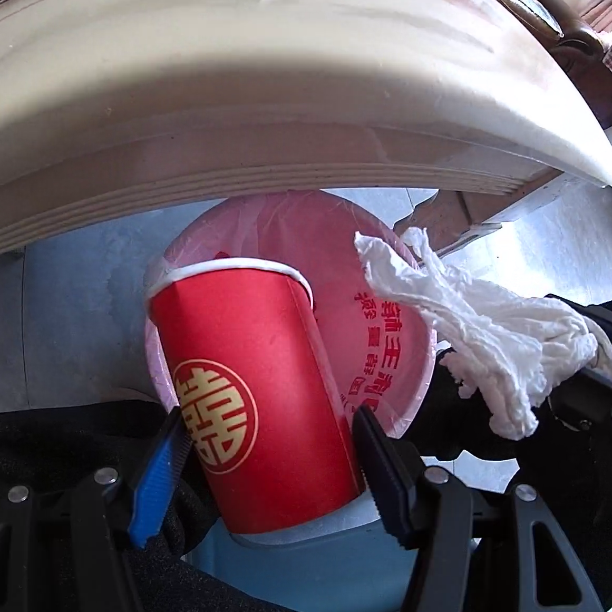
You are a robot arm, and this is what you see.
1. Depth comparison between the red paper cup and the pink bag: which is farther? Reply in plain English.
Probably the pink bag.
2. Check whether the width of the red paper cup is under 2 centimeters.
nope
